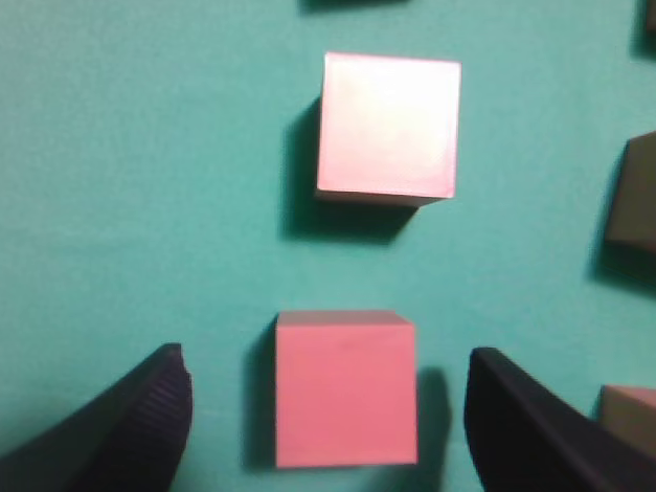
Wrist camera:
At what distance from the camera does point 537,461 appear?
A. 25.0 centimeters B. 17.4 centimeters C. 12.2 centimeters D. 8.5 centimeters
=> D.
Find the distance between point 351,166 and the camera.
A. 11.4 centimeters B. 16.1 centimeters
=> A.
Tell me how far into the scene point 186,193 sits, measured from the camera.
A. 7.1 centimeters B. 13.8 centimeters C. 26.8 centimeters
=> B.
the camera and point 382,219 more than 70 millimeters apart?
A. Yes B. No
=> A.
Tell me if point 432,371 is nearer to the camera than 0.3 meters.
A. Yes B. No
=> A.
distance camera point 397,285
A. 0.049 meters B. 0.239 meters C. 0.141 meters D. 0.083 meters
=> C.
